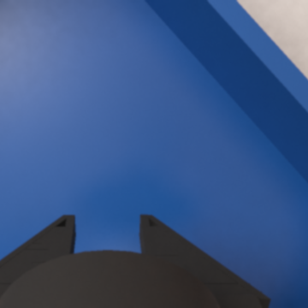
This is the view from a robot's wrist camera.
Input: Depth estimate for the spot at pixel x=131, y=31, please.
[A] 391 mm
[B] 192 mm
Output: [B] 192 mm
Input: How far is the spot at pixel x=123, y=187 from the bin at x=90, y=142?
[A] 16 mm
[B] 30 mm
Output: [B] 30 mm
Input: Estimate the distance between the camera and the bin at x=90, y=142.
[A] 24 mm
[B] 49 mm
[C] 195 mm
[D] 98 mm
Output: [C] 195 mm
Input: Estimate depth: the spot at pixel x=123, y=187.
[A] 126 mm
[B] 308 mm
[C] 480 mm
[D] 197 mm
Output: [D] 197 mm
Input: How far away from the viewer does the spot at pixel x=36, y=25 sit?
[A] 309 mm
[B] 191 mm
[C] 500 mm
Output: [B] 191 mm
Input: Give the 3D distance separating the spot at pixel x=23, y=58 and the spot at pixel x=162, y=28.
[A] 343 mm
[B] 727 mm
[C] 162 mm
[D] 77 mm
Output: [D] 77 mm
